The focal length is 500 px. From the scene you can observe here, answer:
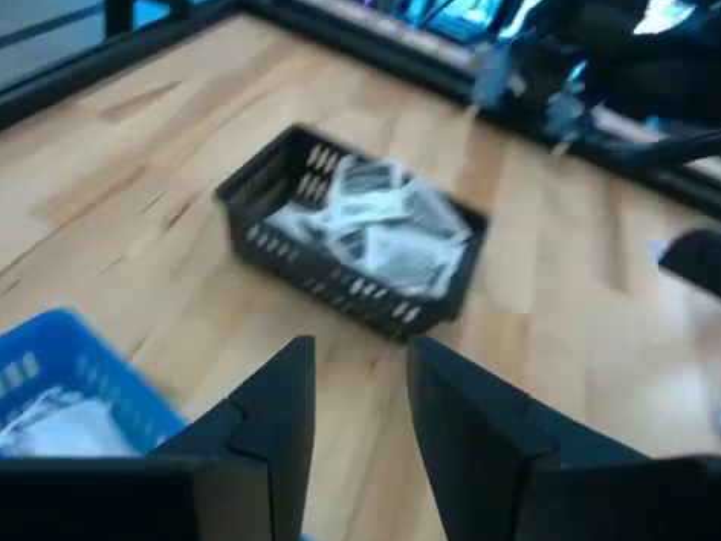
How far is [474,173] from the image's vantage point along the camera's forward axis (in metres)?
0.511

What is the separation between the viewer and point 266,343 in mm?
293

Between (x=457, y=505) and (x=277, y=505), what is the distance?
3.2 centimetres

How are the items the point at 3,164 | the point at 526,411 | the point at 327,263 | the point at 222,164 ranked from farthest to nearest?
the point at 222,164, the point at 3,164, the point at 327,263, the point at 526,411

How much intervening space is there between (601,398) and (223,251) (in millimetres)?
276

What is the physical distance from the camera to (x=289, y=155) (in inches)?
14.46

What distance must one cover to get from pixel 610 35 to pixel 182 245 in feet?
1.553

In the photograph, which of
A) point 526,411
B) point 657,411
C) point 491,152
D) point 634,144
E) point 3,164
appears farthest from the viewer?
point 634,144

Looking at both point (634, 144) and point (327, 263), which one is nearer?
point (327, 263)

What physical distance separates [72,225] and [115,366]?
15.9cm

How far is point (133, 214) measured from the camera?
13.05 inches

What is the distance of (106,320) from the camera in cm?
26.9

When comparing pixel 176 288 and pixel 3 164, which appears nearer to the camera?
pixel 176 288

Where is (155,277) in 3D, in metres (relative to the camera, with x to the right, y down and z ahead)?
(-0.129, 0.004, 0.300)

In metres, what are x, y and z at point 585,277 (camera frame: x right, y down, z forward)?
(0.193, 0.006, 0.442)

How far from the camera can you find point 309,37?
0.619 m

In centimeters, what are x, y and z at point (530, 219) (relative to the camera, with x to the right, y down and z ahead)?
(15.9, -4.8, 48.1)

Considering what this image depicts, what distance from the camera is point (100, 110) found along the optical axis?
0.400 metres

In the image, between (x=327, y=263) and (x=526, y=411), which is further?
(x=327, y=263)

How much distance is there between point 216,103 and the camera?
1.509 ft

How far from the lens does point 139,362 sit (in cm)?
25.9

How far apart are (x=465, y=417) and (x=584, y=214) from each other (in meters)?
0.496

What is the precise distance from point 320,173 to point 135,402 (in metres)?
0.230
